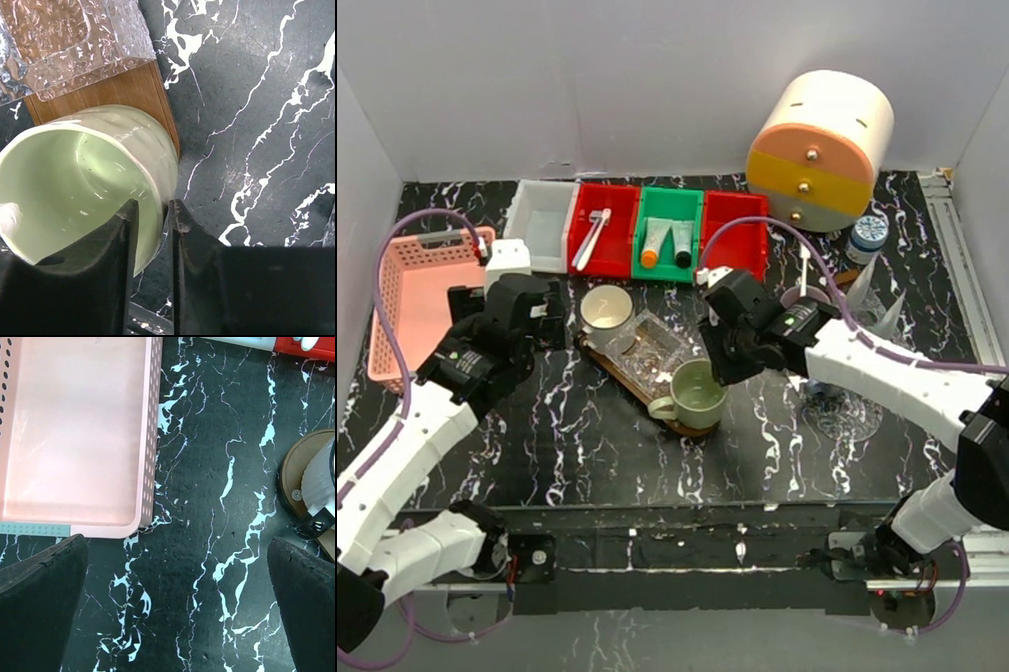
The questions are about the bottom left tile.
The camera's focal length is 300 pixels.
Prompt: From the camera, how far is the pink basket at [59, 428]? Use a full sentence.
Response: Along the camera's viewing axis, the pink basket at [59, 428] is 376 millimeters out.

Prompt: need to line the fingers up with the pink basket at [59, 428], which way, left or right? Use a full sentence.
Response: Relative to the end effector, the pink basket at [59, 428] falls on the left.

